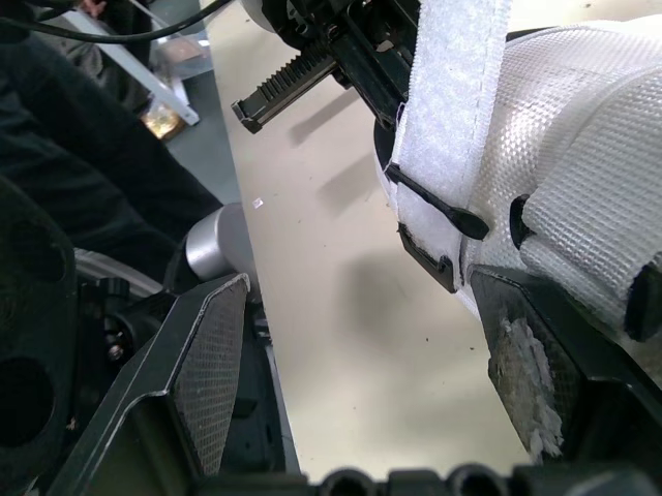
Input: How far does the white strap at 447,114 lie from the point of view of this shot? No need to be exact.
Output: Maybe 3 inches.
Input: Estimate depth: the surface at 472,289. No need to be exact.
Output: Close to 4 inches.
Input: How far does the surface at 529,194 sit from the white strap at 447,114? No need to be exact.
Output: Roughly 1 inch.
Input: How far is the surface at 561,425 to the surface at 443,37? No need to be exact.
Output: 3 inches or so.
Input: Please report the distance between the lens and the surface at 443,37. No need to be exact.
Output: 3 inches or so.
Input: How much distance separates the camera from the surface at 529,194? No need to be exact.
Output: 3 inches or so.
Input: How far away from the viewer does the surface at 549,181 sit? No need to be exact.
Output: Roughly 3 inches from the viewpoint.
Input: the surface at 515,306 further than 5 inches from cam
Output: Nope
